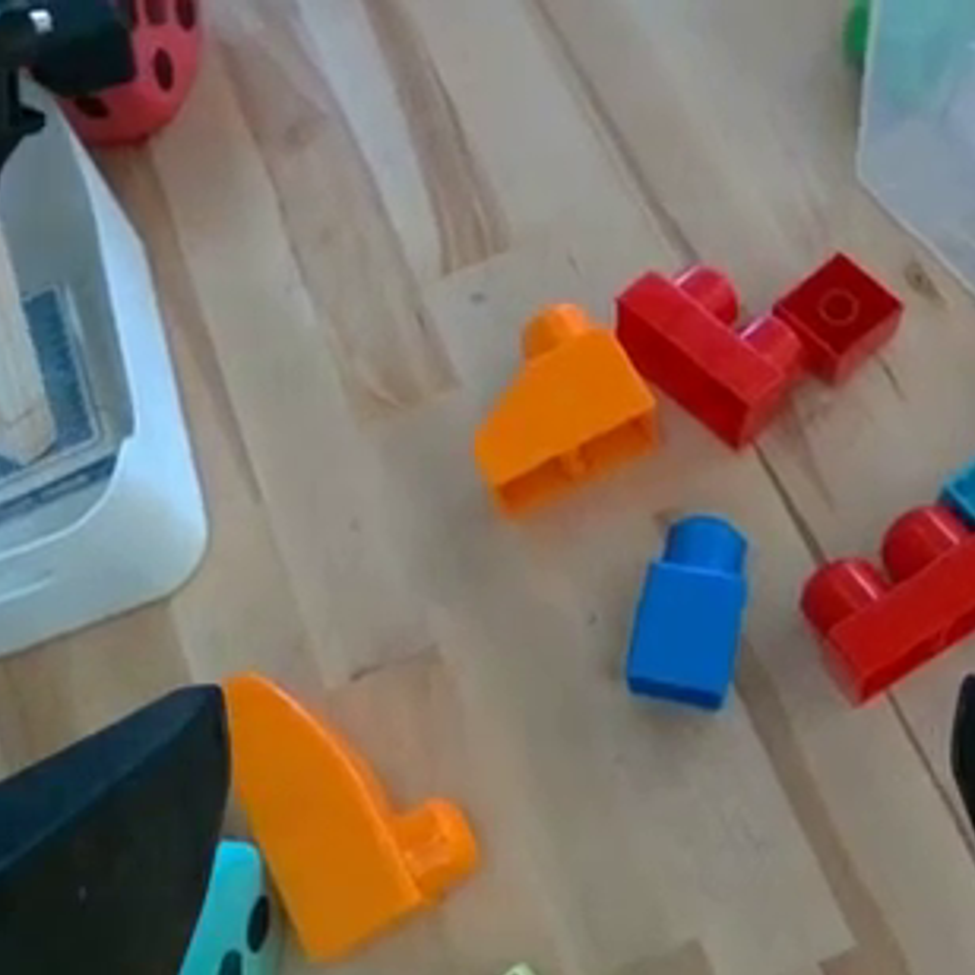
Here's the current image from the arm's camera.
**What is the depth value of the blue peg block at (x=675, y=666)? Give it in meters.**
0.319

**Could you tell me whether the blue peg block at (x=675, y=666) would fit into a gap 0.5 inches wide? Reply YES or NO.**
NO.

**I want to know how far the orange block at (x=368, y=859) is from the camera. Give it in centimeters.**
31.5

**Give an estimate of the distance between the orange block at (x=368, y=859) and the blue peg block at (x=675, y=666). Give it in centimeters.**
11.1

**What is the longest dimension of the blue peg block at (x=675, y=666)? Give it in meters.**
0.062

